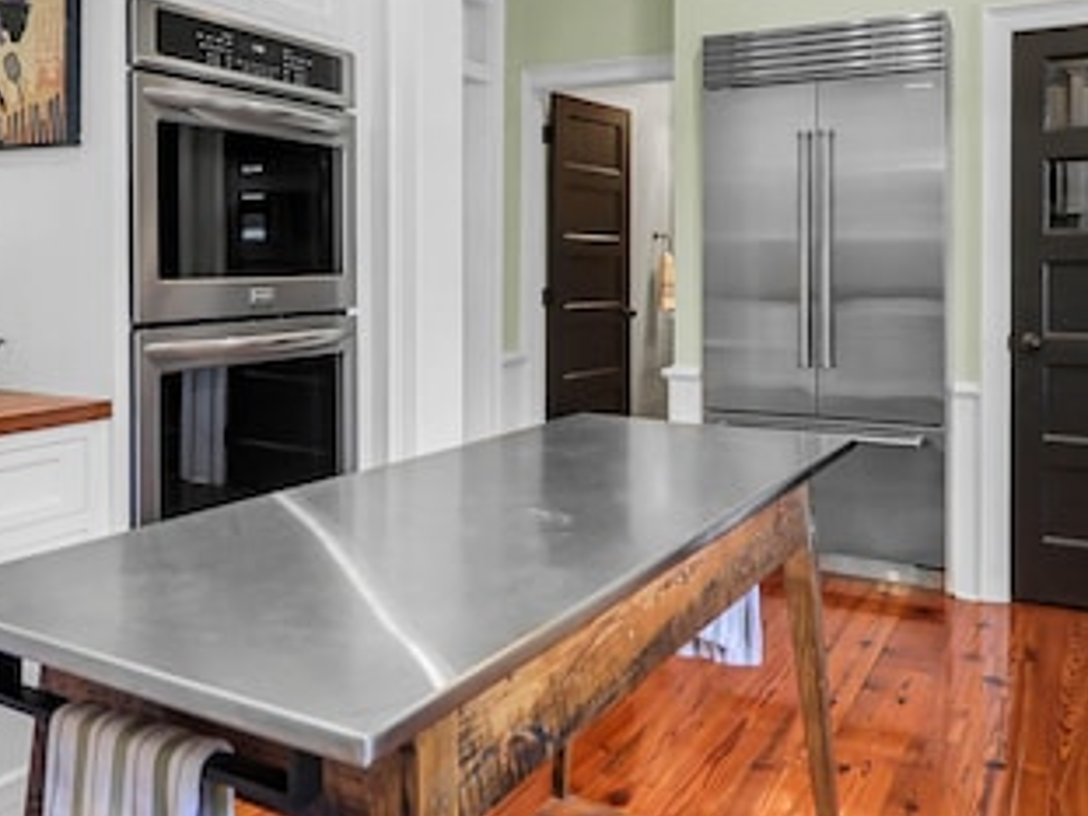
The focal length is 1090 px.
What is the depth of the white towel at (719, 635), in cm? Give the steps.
Edge pixels: (681, 655), (759, 590)
Real size ≈ 17.7 cm
Size in the image = √((759 - 681)² + (655 - 590)²) = 102 px
Depth = focal length · real size / size in the image = 1090 · 17.7 / 102 = 189.1 cm
